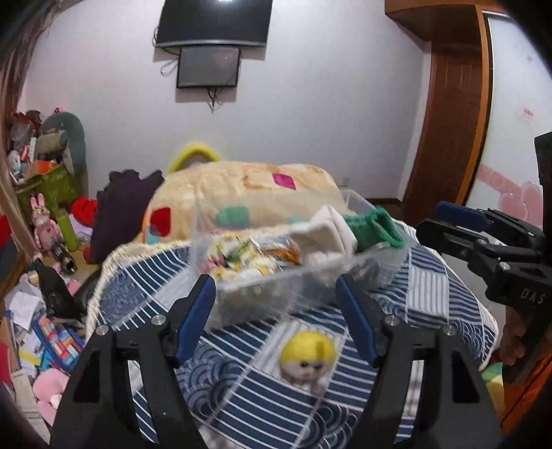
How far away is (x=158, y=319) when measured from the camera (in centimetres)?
7.0

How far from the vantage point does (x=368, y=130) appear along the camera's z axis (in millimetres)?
1663

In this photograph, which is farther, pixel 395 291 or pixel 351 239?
pixel 395 291

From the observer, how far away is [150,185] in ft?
2.132

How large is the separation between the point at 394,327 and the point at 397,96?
2.247 metres

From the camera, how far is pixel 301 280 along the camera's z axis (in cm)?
18.6

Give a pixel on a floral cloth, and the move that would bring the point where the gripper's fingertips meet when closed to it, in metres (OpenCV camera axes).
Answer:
(238,259), offset (-0.037, 0.001, 0.077)

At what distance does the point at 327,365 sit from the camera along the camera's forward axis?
0.143 metres

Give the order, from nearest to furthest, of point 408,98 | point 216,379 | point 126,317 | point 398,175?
point 216,379
point 126,317
point 408,98
point 398,175

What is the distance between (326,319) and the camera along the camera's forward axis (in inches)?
8.40

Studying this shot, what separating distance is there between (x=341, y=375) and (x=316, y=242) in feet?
0.460

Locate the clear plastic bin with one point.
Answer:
(311, 280)

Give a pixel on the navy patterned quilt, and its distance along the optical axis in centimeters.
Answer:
[431, 276], 25.4 centimeters

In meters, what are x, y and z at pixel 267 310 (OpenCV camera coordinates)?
(-0.009, 0.088, 0.202)

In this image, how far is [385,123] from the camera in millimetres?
1673

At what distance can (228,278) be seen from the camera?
182 mm

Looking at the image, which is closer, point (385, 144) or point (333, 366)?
point (333, 366)

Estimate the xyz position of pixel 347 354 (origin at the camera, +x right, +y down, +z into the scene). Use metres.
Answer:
(0.072, 0.132, 0.177)

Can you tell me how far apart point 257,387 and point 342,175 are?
6.267 feet

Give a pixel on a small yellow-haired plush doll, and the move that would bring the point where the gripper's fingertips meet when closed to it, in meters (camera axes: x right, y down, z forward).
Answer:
(307, 359), offset (0.025, 0.074, 0.012)

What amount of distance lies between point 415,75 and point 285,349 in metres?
2.531
